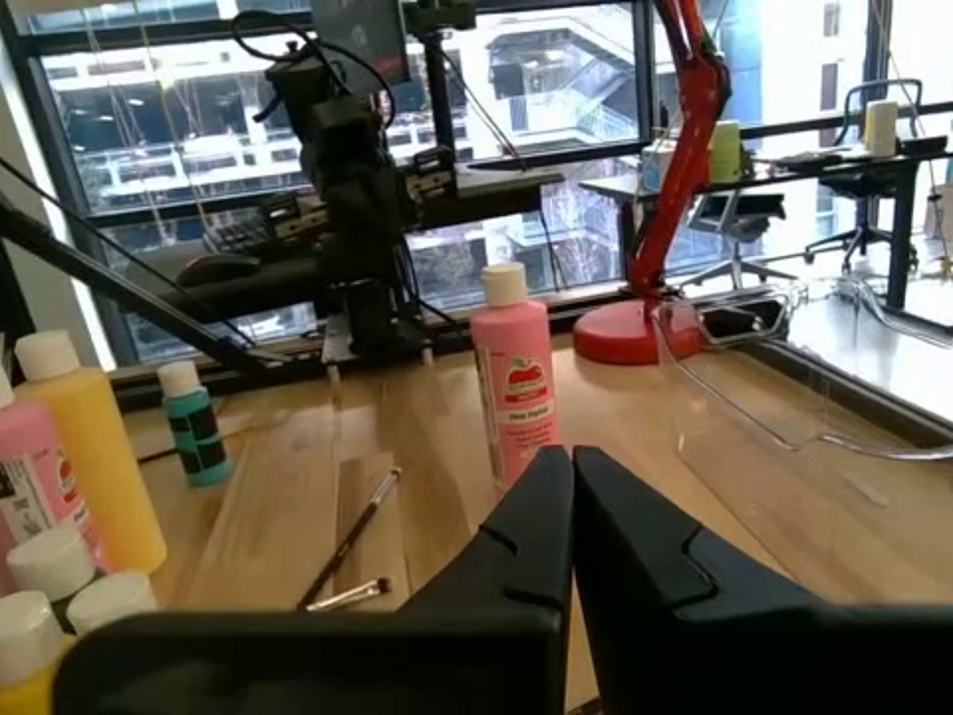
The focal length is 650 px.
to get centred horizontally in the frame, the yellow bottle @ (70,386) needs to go right.
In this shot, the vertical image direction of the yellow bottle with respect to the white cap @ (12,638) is up.
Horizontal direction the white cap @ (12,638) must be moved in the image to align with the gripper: right.
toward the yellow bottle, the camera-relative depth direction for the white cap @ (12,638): farther
